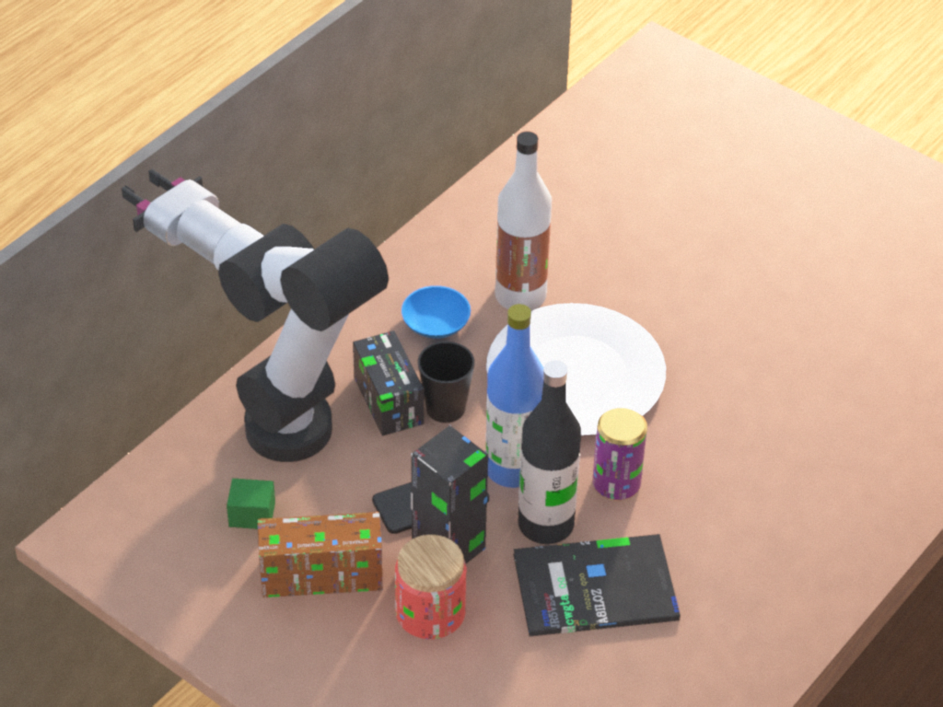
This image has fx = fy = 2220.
Please tell me the depth of the jar at <430, 586> as seen from the camera.
Answer:
about 2.74m
Calculate the distance from the point at <262, 216> to the bottle at <550, 462>.
Answer:
about 0.76m
Q: distance between the book at <595, 585> and the point at <22, 452>?
Answer:
about 0.85m
Report the point-to-point distance between the jar at <430, 586> and the box at <388, 383>.
Answer:
about 0.38m
what is distance of the point at <22, 452> to the camera
Answer:
about 3.13m
Please report the distance between the lens and the book at <595, 585>.
Answer:
about 2.87m
Is the separation between the box at <388, 383> and the camera under 4.5m? True or false?
Answer:
true
Could you figure out which of the point at <360, 241> and the point at <375, 237> is farther away?
Answer:
the point at <375, 237>
